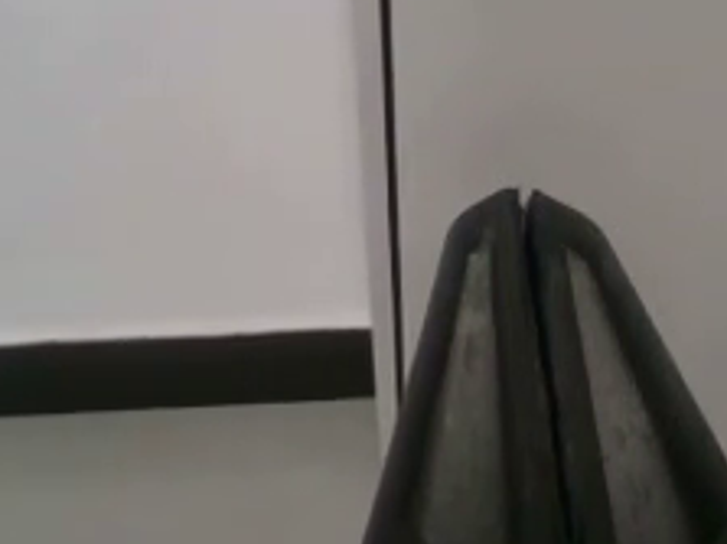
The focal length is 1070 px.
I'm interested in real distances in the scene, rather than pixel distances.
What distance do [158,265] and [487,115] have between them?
1.359 ft

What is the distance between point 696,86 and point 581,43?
46mm

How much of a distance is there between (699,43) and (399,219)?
0.393 feet

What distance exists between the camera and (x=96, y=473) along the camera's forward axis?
0.757 metres

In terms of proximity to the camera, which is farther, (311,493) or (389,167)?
(311,493)

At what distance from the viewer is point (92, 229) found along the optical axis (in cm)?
70.8

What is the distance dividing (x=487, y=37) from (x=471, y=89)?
0.064 ft

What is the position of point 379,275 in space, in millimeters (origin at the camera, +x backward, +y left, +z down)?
(-397, -7, 1)

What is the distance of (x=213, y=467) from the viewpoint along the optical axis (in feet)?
2.479

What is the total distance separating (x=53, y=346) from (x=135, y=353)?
56 millimetres

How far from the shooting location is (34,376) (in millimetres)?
776

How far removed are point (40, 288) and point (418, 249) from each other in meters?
0.422

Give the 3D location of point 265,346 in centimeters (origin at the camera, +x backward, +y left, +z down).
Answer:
(-76.7, 6.8, 5.4)

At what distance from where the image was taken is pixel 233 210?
2.300 feet

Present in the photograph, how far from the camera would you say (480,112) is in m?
0.358

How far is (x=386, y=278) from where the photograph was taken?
397 mm

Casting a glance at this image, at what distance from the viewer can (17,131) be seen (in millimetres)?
662

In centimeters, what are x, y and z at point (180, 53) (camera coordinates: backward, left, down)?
(-63.0, 10.5, -12.8)

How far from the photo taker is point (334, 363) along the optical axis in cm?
77.6
